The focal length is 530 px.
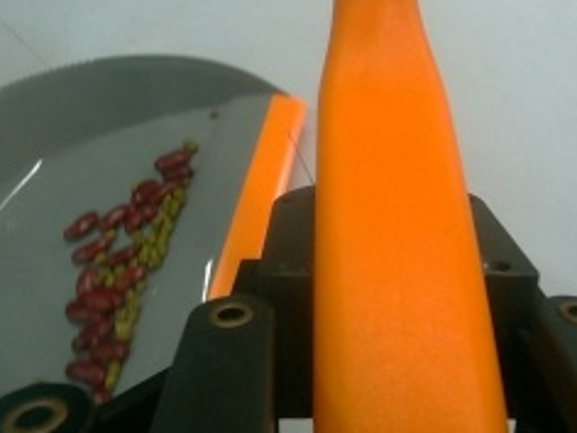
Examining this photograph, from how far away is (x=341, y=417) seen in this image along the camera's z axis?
6.5 centimetres

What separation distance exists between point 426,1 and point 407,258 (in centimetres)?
29.7

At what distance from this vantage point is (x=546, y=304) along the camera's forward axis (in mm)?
72

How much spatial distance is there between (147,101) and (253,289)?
215mm

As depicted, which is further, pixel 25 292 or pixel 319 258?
pixel 25 292

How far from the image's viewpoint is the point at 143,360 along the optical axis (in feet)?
0.666

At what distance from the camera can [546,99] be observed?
25.4 centimetres

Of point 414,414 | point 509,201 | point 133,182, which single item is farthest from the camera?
point 133,182

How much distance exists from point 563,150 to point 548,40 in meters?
0.086

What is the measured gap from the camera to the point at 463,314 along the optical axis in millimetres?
69

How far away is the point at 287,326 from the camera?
81 mm

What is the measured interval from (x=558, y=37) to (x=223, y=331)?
0.944 feet

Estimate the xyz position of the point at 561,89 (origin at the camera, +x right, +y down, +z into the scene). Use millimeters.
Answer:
(138, -64, 256)

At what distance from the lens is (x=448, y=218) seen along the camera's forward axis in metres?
0.076

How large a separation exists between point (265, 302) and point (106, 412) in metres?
0.025

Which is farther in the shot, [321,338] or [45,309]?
[45,309]

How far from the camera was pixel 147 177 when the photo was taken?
26.3 cm

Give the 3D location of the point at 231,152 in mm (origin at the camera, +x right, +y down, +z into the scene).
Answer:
(-27, -31, 258)

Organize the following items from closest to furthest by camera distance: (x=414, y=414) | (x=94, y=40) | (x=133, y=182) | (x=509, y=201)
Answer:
(x=414, y=414) → (x=509, y=201) → (x=133, y=182) → (x=94, y=40)

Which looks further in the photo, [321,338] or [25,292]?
[25,292]

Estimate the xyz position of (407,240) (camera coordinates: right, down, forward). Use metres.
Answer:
(0.017, 0.004, 0.076)

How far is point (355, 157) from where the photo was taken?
0.084 m

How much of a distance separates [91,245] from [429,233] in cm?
19.7
